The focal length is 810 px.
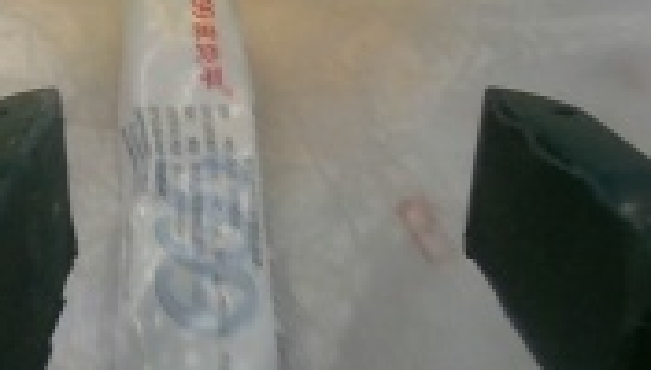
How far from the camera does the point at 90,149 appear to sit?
0.146 metres

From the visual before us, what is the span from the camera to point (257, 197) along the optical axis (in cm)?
13.3

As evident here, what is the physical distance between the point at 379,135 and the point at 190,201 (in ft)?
0.155

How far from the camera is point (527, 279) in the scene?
10.0cm

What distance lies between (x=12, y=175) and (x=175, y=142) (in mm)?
53

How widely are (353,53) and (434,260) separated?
49 mm

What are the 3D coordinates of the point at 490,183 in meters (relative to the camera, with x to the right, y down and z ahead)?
(0.021, 0.000, 0.108)

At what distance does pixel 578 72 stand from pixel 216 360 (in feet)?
0.348

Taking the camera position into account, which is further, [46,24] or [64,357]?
[46,24]

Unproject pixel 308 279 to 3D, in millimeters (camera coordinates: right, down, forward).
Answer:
(-3, 16, 140)

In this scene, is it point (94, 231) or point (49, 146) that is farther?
point (94, 231)

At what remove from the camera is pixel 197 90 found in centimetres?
14.0

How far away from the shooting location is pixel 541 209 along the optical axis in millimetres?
97

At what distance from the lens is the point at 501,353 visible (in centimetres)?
14.0

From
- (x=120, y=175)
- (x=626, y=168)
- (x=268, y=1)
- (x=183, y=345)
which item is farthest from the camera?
(x=268, y=1)

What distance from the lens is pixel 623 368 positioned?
0.084 metres

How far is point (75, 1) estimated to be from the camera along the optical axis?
0.544 feet

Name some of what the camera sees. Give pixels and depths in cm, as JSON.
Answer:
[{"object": "tube", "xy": [201, 297], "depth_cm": 12.2}]
